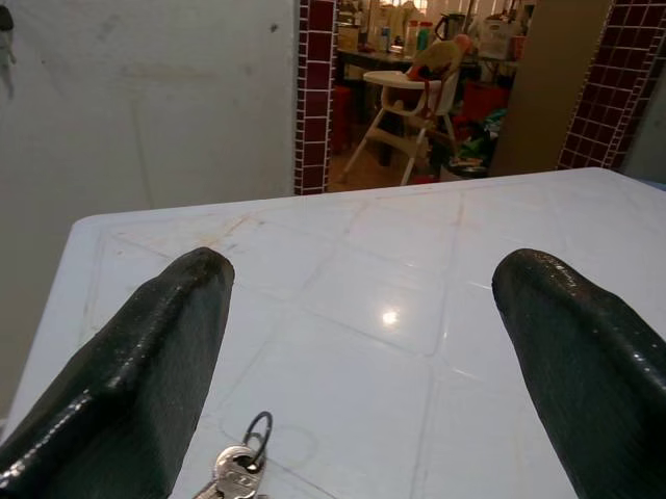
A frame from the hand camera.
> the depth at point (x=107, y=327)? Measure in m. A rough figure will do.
Approximately 0.07 m.
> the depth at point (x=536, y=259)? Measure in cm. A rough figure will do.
Approximately 9 cm.
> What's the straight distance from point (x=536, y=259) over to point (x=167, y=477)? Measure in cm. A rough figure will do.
Approximately 8 cm.
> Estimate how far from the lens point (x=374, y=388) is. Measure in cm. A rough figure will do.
Approximately 26 cm.
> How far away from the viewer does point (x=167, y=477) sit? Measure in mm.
Approximately 68 mm.
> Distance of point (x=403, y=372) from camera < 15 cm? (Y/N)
N.
